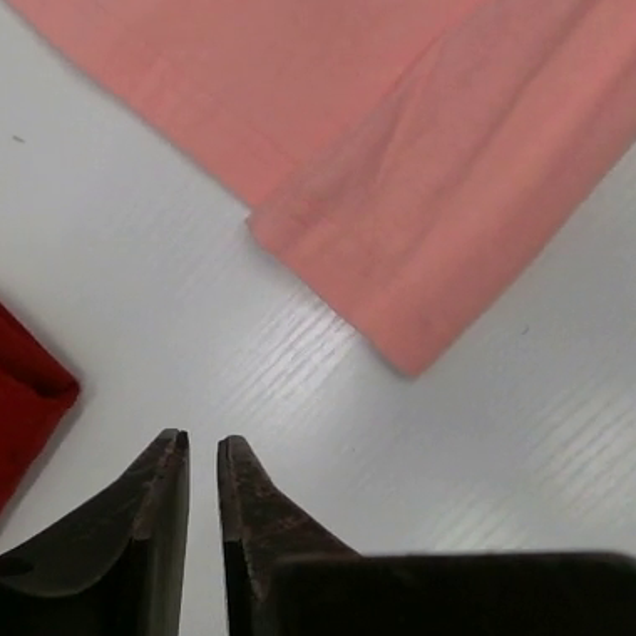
Q: Teleop check — nudging the hand 7 centimetres forward, would it still be short of the pink cloth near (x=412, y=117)?
A: yes
Q: What direction, left or right, puts the gripper in line with the pink cloth?
A: right
